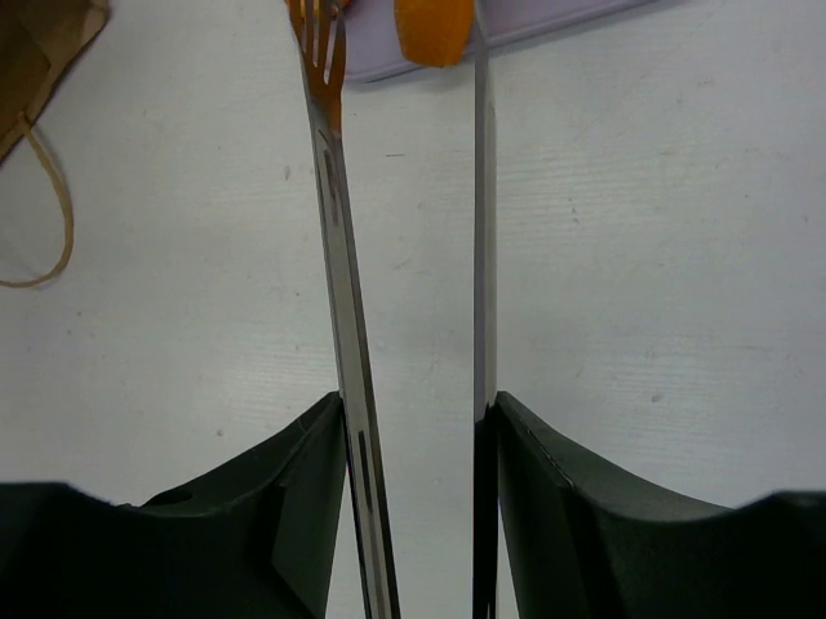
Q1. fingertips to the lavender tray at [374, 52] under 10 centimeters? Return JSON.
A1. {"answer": false}

